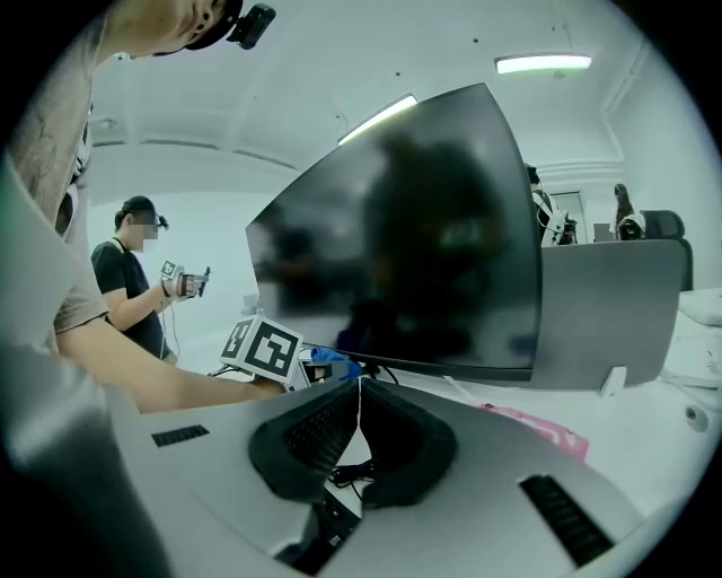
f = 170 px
Distance between point (440, 206) and point (304, 140) please
Use cm. They're about 333 centimetres apart.
how far away is point (304, 140) from the camera in this shot
Use cm. Maybe 220 centimetres.
Distance from camera: which is greater, point (335, 374) or point (440, 225)? Point (335, 374) is the more distant one.
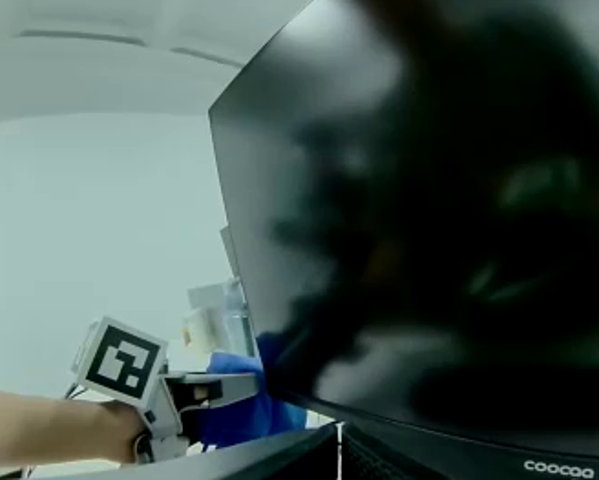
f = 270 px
Distance between point (351, 278) and point (196, 320) please
Use cm. They're about 98 centimetres apart.
how far away is point (108, 331) from the camera in this shot
Use cm. Maybe 21 centimetres.
Distance from camera: which is greater, point (351, 278) or point (285, 349)? Point (285, 349) is the more distant one.
